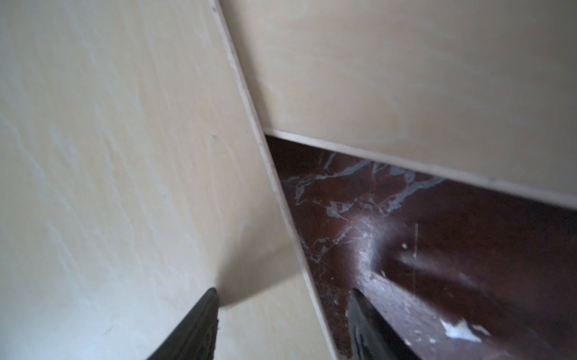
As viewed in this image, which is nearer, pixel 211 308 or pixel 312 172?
pixel 211 308

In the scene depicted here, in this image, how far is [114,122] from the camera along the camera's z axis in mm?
91

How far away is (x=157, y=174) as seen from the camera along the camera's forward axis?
0.306 feet

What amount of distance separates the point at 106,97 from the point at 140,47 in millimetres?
25

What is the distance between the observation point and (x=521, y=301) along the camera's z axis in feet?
0.235

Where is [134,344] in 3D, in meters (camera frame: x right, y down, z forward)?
(-0.074, 0.077, 0.102)

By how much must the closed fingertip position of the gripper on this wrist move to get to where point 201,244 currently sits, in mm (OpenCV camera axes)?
(-40, -22, 3)

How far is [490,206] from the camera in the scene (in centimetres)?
7.2

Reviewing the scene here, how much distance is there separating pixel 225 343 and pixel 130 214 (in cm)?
7.7

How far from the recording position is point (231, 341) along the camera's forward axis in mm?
104

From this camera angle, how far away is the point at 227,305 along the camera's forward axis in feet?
0.335

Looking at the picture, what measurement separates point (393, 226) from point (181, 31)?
123mm

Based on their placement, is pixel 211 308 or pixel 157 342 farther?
pixel 157 342

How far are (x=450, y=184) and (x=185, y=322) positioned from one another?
0.357 feet

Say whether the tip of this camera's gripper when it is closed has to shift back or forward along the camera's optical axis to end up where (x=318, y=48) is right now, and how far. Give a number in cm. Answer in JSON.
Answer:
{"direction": "back", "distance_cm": 2.1}

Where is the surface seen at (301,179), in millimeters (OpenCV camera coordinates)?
(12, -1, 121)

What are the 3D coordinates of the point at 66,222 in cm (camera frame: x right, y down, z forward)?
(-10.3, 1.8, 9.7)

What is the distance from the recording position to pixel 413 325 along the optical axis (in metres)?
0.097

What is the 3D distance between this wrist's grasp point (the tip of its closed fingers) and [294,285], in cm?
0.9

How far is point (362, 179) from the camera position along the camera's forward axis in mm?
98

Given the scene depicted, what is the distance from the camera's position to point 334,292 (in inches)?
4.83

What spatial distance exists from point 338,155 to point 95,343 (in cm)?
15.3

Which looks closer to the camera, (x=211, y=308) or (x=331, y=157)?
(x=211, y=308)

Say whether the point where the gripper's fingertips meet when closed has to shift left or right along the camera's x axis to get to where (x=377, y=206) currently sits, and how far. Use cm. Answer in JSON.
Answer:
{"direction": "right", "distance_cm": 4.5}

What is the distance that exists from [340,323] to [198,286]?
88mm
